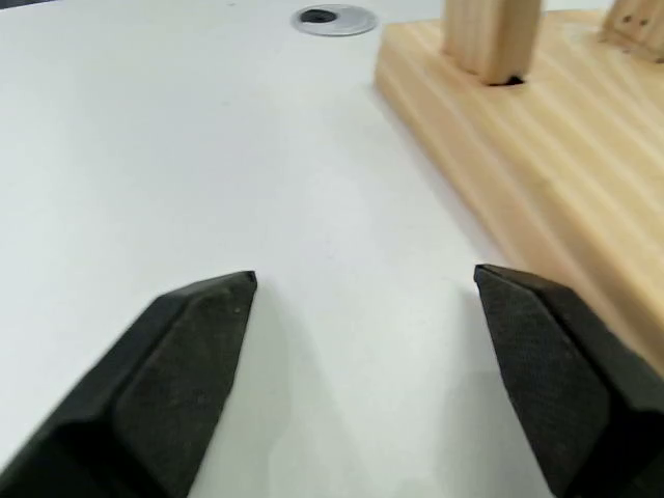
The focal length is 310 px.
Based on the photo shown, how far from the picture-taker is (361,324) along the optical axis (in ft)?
0.34

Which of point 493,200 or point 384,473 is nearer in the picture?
point 384,473

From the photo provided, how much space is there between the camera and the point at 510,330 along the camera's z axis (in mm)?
76

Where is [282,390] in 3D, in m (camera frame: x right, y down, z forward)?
(-0.018, 0.036, 0.090)

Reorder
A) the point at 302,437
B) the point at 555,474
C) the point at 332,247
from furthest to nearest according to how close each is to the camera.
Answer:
the point at 332,247
the point at 302,437
the point at 555,474

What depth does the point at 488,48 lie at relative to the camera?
0.425 feet

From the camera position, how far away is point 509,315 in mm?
77

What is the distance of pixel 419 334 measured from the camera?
0.10 metres

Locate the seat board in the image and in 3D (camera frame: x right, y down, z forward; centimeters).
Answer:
(540,157), at (6.8, -3.8, 11.1)

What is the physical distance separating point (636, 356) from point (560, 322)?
1.2cm

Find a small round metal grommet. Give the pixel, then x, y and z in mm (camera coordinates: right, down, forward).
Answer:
(334, 18), at (-9, -193, 246)

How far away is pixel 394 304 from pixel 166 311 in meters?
0.07

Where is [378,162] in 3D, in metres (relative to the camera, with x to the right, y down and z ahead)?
(0.015, -0.049, 0.150)

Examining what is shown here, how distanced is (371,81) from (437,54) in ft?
0.16

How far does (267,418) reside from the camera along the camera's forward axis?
8.6cm

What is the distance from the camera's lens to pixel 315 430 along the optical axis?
3.33 inches

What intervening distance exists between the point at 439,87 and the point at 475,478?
0.482 feet

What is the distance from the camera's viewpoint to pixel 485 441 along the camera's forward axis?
0.280ft

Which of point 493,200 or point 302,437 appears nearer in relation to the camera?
point 302,437
